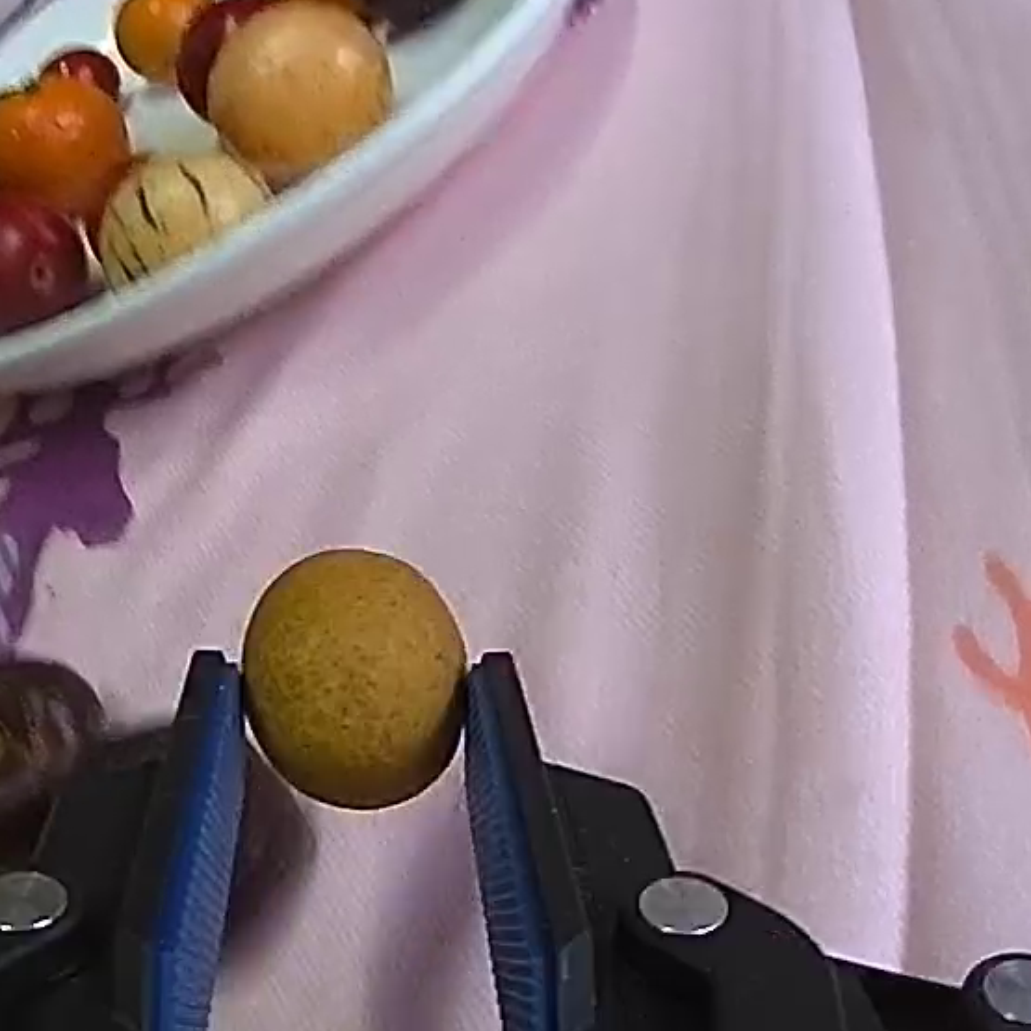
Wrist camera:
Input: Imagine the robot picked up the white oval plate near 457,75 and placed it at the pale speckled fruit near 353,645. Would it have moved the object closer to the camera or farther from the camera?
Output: closer
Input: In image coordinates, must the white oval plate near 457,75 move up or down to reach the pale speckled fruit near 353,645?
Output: down
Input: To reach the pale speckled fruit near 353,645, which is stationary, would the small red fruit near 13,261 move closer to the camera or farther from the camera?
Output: closer
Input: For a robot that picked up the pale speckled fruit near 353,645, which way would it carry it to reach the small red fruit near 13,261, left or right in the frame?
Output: left
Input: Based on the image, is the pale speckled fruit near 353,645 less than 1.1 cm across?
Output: No
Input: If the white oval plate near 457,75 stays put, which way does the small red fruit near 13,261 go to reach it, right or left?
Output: right
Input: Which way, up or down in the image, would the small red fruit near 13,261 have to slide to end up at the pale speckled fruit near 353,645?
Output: down
